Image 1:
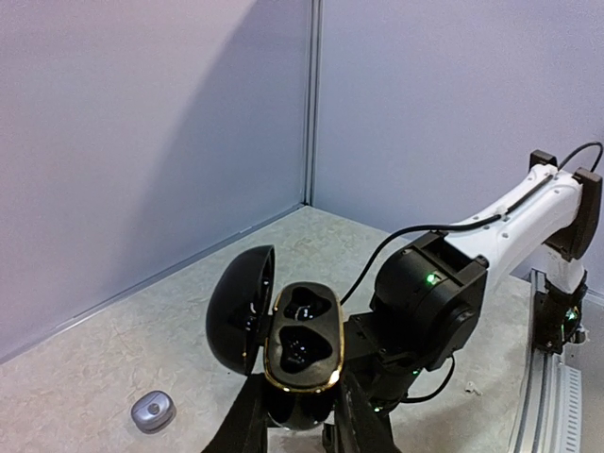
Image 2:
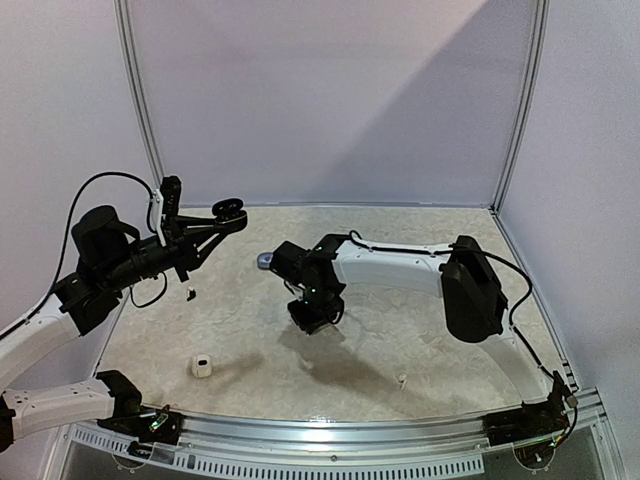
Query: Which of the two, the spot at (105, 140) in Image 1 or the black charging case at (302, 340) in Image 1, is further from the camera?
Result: The spot at (105, 140) in Image 1 is further away.
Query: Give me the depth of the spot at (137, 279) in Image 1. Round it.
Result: 63 cm from the camera.
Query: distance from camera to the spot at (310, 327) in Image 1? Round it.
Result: It's roughly 9 cm from the lens.
